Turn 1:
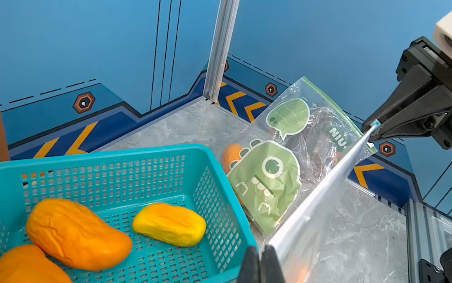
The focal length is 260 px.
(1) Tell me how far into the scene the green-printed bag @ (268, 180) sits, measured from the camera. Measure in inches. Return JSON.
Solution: {"value_in": 21.3}
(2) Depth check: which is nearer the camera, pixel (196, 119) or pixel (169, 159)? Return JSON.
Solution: {"value": "pixel (169, 159)"}
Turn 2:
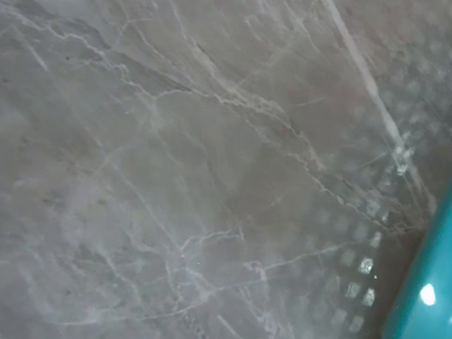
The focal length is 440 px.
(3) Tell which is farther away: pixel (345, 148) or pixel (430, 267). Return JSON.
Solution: {"value": "pixel (345, 148)"}
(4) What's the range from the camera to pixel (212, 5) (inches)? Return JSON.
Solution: {"value_in": 7.3}
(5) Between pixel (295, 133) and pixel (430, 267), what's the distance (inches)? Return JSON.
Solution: {"value_in": 4.5}
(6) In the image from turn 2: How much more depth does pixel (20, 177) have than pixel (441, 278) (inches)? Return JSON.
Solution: {"value_in": 4.4}
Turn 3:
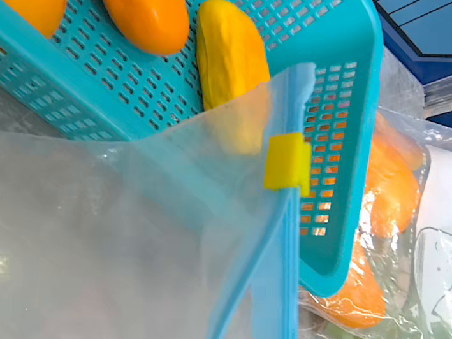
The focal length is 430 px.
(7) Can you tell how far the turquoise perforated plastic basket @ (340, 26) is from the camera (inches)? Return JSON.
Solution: {"value_in": 16.4}
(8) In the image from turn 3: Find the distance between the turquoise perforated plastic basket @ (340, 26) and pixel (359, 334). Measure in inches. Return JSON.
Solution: {"value_in": 10.6}
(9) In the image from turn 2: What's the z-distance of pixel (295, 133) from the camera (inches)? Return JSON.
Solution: {"value_in": 7.0}
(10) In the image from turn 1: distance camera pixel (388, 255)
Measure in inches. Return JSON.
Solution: {"value_in": 22.8}
